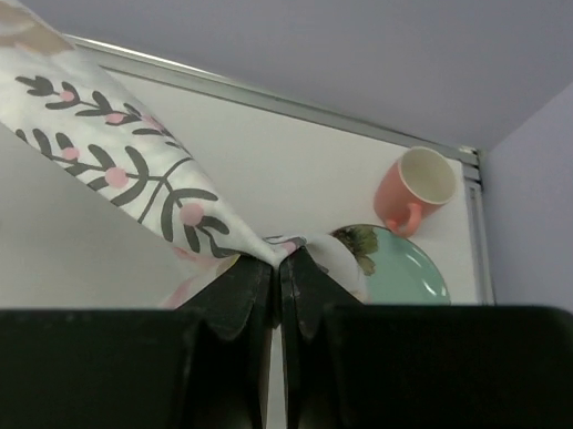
### Which way should someone move the pink mug seen at (430,171) so it appears centred left-to-right in the photo, with the camera unchanged?
left

### The teal plate seen at (401,273) is the goal: which vertical direction on screen gets the pink mug seen at (430,171) there?
down

### Which lateral direction should the teal plate seen at (401,273) be displaced in so that it is horizontally centred in the frame, the camera remaining stationary?
left

### From this view, does the pink mug seen at (430,171) appear narrower than 200 mm? True or false?
True.

